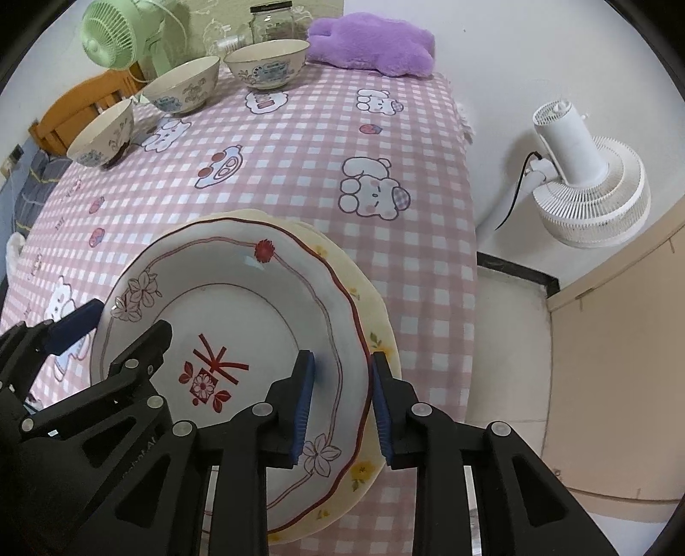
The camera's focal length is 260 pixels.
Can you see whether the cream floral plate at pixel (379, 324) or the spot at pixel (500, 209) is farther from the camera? The spot at pixel (500, 209), I'd say.
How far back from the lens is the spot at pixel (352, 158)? Maybe 23.6 centimetres.
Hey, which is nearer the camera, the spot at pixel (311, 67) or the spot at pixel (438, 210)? Looks like the spot at pixel (438, 210).
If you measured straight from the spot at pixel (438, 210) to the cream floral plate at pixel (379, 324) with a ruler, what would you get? Straight line: 15.5 centimetres.
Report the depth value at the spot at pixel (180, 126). I'd estimate 27.0 centimetres.
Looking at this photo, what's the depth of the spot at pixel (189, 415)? It's 11.6 centimetres away.
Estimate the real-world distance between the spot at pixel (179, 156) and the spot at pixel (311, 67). Somewhere around 28.4 centimetres.
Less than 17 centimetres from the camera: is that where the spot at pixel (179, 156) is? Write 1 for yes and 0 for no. 0
